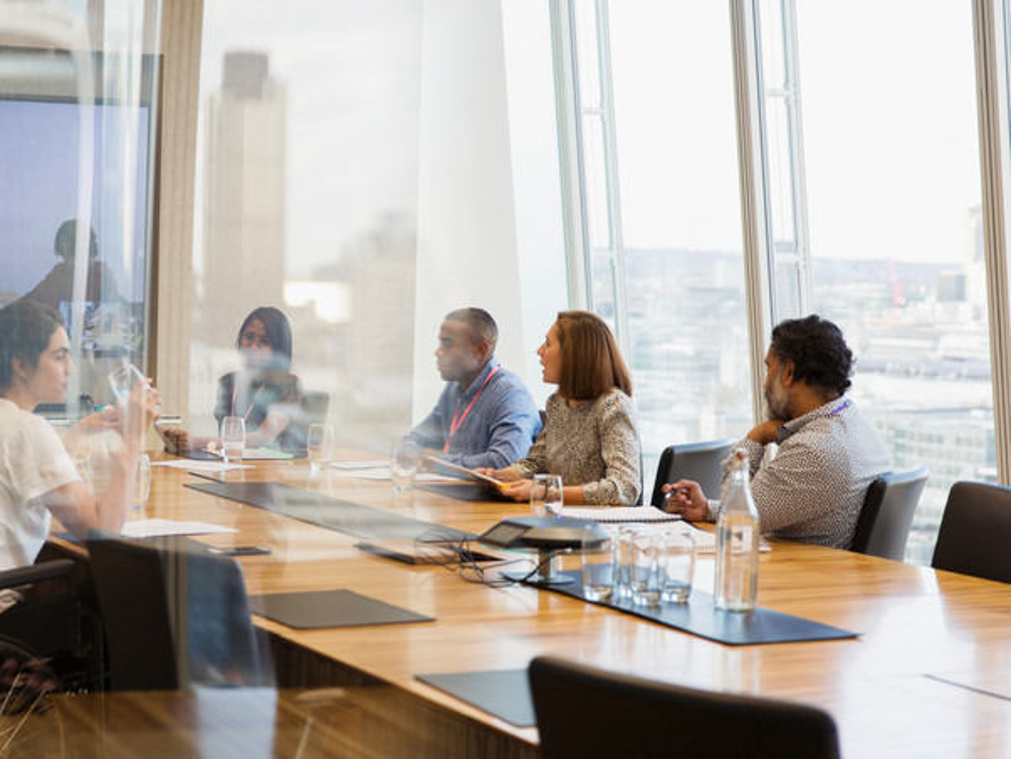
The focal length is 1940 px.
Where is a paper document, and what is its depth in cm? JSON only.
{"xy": [170, 528], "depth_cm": 448.0}
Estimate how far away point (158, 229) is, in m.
4.413
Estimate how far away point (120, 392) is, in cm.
435.5
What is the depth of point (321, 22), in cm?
443.5
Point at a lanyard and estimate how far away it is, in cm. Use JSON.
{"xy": [467, 408], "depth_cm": 464.9}
